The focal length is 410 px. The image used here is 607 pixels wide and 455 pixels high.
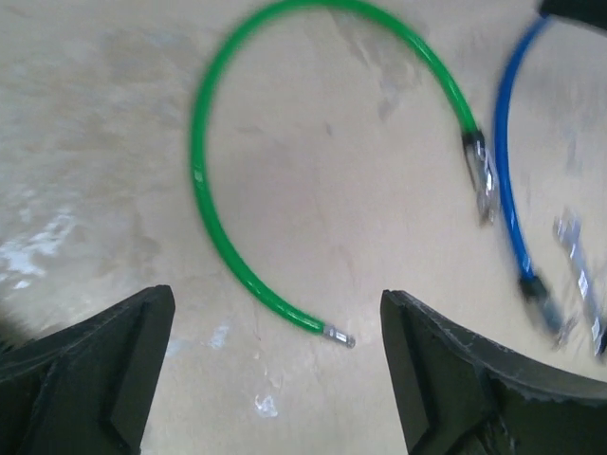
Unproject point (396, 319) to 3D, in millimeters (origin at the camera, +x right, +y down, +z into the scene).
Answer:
(30, 29, 129)

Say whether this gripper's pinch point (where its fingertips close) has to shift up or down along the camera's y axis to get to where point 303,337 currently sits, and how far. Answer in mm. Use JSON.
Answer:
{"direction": "down", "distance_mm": 65}

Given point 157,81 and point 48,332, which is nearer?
point 48,332

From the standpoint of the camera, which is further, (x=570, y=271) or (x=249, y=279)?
(x=570, y=271)

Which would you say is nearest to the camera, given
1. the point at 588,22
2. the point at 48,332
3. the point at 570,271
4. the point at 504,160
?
the point at 588,22

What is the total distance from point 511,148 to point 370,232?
195 mm

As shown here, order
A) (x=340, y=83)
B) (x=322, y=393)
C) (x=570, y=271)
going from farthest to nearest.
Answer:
(x=570, y=271) → (x=340, y=83) → (x=322, y=393)

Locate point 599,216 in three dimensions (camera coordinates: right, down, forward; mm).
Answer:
(343, -13, 472)

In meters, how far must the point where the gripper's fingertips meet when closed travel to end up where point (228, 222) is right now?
0.18

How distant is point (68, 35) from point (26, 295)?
0.18 m

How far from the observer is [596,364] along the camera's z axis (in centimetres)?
45.5

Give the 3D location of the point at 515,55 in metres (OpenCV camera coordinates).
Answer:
(0.224, -0.182, 0.433)

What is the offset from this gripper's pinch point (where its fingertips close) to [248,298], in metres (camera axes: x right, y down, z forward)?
(-0.034, 0.030, 0.172)

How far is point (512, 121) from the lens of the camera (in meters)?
0.43

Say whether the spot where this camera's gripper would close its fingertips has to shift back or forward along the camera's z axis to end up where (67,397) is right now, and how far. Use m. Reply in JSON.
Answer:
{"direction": "back", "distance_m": 0.069}

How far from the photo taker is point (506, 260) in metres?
0.42

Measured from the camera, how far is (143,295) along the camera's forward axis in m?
0.13

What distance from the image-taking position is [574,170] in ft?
1.51

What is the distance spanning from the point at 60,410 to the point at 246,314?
24.4 centimetres

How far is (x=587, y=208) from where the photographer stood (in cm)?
46.5

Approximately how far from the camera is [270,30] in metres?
0.34

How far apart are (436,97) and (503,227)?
0.489 ft

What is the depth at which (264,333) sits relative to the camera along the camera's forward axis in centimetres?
32.2

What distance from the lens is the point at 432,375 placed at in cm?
9.6

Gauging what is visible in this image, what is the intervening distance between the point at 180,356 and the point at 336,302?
0.13 m

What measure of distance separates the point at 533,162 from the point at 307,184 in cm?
26.5
